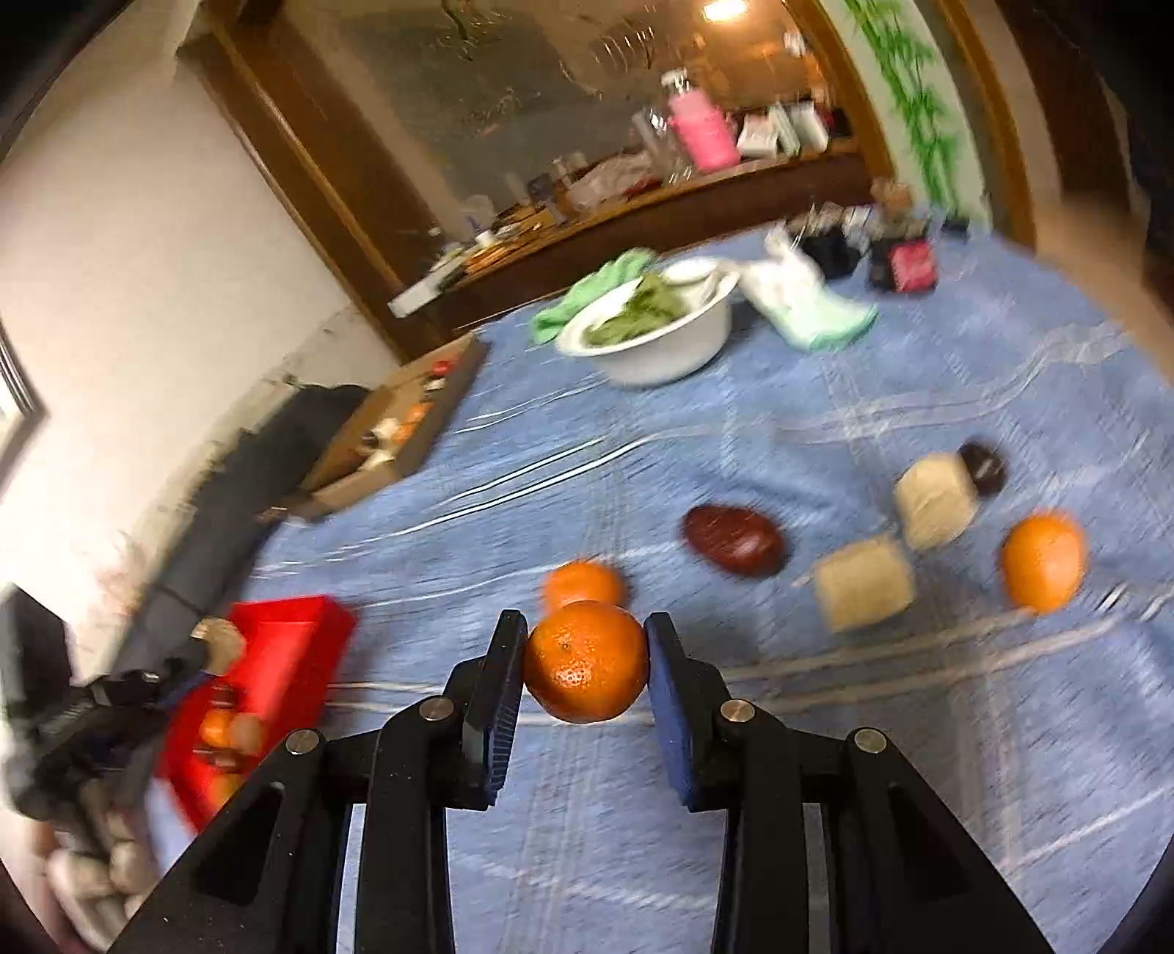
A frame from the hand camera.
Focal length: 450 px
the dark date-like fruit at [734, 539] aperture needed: 28 millimeters
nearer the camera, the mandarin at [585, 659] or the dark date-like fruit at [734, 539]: the mandarin
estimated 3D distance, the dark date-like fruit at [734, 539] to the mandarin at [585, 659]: 94 millimeters
